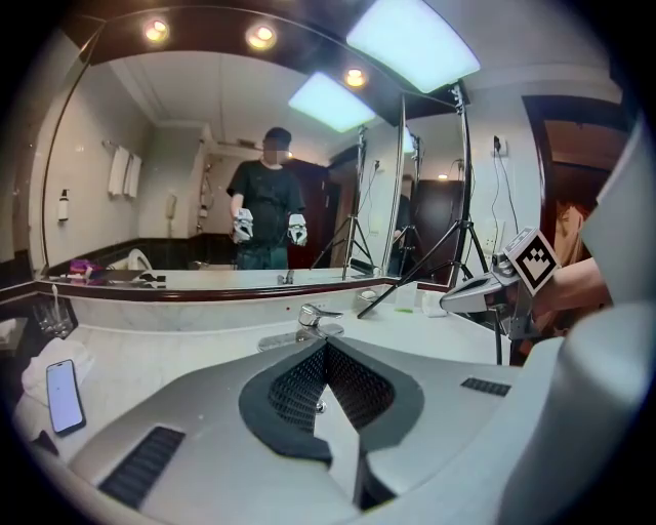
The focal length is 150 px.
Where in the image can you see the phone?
(63, 395)

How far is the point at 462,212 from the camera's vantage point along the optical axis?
696 millimetres

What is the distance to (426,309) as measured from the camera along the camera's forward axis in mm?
648

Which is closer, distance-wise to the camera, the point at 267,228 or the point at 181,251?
the point at 267,228

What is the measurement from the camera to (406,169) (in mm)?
882

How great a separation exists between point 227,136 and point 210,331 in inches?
88.32

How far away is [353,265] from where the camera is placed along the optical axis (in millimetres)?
1322

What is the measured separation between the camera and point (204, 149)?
1.268 meters

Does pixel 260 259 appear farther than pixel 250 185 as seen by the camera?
Yes

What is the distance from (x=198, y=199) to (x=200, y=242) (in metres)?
0.587

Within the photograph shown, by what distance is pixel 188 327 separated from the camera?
0.329 meters

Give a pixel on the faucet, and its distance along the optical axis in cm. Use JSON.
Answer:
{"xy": [313, 320], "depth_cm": 38.8}

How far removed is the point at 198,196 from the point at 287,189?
1383 mm

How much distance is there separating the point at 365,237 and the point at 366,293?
0.668 metres

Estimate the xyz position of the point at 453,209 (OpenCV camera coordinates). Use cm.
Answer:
(75.5, -29.9, 73.8)

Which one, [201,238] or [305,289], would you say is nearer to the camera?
[305,289]

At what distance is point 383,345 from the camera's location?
1.415 feet

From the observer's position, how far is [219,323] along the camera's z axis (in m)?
0.377

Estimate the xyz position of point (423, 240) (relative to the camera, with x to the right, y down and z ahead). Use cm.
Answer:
(61.3, -12.4, 86.9)
